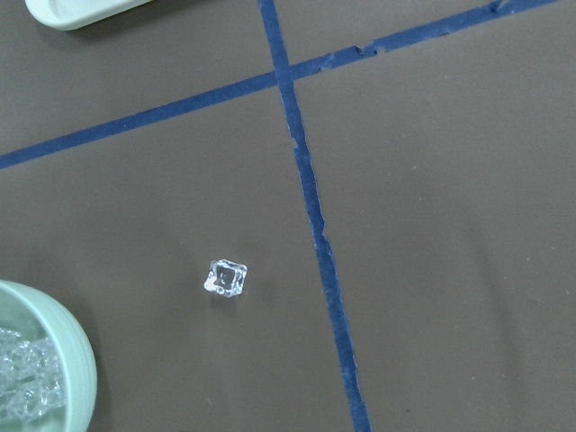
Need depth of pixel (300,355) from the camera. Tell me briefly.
About 10.0 inches.
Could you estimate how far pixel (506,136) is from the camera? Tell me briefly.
About 9.4 inches.
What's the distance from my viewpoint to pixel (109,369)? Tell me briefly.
Somewhere near 11.0 inches.
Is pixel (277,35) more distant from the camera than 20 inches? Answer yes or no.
No
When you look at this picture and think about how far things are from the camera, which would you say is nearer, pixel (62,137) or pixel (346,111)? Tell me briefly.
It looks like pixel (346,111) is nearer.
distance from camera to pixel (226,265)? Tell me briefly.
Maybe 10.3 inches.
